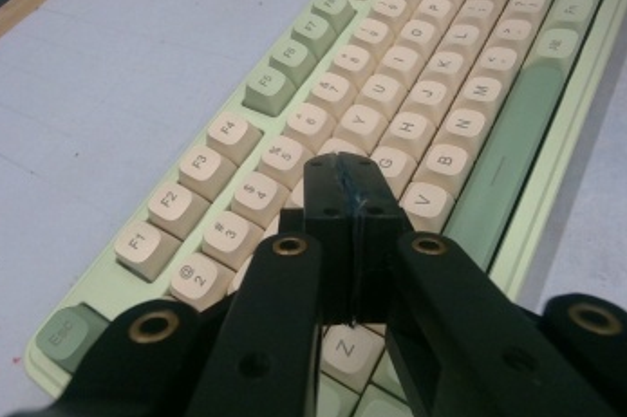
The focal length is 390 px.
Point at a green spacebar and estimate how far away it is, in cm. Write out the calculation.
Position in the image: (479, 217)
Endpoints: (482, 151), (527, 171)
Size in pixels = sqrt((527 - 482)^2 + (171 - 151)^2) = 49 px
True size ≈ 1.7 cm
Distance = focal length * true size / size in pixels = 390 * 1.7 / 49 = 13.5 cm
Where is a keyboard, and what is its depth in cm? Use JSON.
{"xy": [439, 85], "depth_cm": 16.1}
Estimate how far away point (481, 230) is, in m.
0.130
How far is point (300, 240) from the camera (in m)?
0.077
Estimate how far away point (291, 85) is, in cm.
17.4
